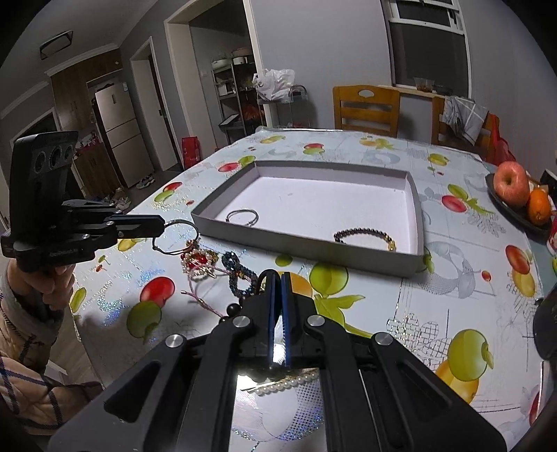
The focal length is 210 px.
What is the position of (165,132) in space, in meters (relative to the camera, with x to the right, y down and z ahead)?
(-1.797, -1.562, 2.917)

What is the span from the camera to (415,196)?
0.248 m

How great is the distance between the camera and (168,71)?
67.59 inches

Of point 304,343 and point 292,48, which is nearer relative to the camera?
point 304,343

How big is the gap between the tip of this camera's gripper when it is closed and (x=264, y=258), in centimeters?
12.6

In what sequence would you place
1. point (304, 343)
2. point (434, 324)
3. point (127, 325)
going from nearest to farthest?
1. point (304, 343)
2. point (434, 324)
3. point (127, 325)

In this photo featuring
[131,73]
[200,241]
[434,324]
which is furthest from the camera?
[131,73]

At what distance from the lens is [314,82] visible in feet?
3.881

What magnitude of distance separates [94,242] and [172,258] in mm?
162

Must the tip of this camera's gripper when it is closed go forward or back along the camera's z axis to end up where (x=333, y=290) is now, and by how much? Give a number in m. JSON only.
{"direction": "forward", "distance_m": 0.074}

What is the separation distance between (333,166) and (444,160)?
338 millimetres

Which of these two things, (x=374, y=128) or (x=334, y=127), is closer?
(x=374, y=128)

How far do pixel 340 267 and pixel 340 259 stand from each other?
13 millimetres

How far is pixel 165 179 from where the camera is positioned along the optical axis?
2.751m

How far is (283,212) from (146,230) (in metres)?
0.200

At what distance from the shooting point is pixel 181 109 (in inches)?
79.43

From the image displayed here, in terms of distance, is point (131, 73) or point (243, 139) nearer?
point (243, 139)

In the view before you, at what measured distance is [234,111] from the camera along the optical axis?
2.507m

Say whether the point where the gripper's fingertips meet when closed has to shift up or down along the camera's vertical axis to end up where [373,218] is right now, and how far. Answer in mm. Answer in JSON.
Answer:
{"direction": "up", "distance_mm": 50}

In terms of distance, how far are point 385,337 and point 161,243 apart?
0.332 meters

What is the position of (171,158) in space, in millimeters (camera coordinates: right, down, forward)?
(-1762, -1169, 3164)

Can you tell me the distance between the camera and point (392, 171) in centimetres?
30.8

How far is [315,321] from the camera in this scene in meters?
0.079

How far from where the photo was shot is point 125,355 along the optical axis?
16.0 cm

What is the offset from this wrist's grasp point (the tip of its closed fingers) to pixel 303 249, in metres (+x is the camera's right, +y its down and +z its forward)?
(0.028, -0.014, 0.102)

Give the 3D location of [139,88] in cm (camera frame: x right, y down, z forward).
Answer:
(-205.5, -211.6, 221.9)

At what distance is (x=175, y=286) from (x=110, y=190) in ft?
11.840
